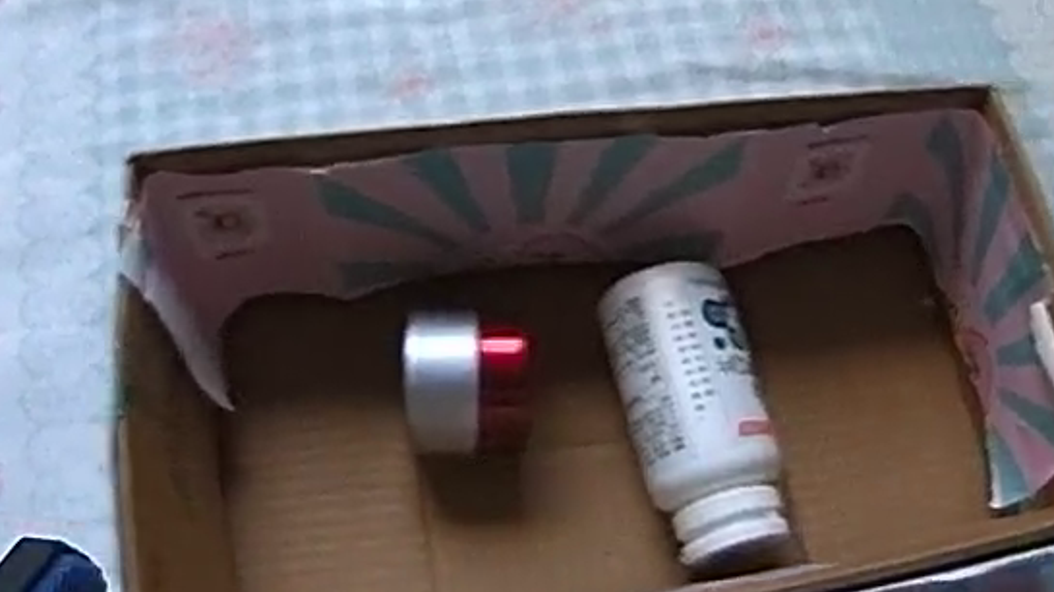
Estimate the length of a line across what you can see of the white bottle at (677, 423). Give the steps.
Actual size ≈ 4.7 cm
Endpoints: (630, 437), (762, 399)
Size in pixels = √((762 − 630)² + (437 − 399)²) = 137 px
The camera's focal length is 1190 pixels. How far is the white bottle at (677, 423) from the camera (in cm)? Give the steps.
Depth = focal length × actual size / size in pixels = 1190 × 4.7 / 137 = 40.8 cm
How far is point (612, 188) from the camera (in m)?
0.425
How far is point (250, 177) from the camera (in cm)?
38.3
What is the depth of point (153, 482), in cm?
33.5
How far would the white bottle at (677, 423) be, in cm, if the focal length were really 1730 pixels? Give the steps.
Depth = focal length × actual size / size in pixels = 1730 × 4.7 / 137 = 59.4 cm
